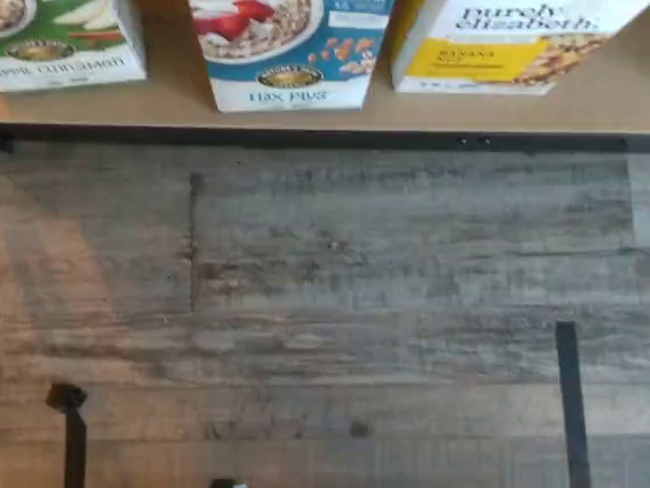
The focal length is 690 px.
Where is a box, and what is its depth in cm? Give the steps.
Pixel: (290, 10)
Edges: (195, 23), (387, 23)
Apparent size = 387 - 195 = 192 px
Physical size ~ 12.2 cm
Depth = focal length * physical size / apparent size = 690 * 12.2 / 192 = 43.8 cm
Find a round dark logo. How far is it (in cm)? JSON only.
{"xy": [35, 51], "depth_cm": 51.3}
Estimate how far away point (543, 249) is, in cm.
66.0
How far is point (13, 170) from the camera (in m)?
0.670
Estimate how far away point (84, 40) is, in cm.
50.6
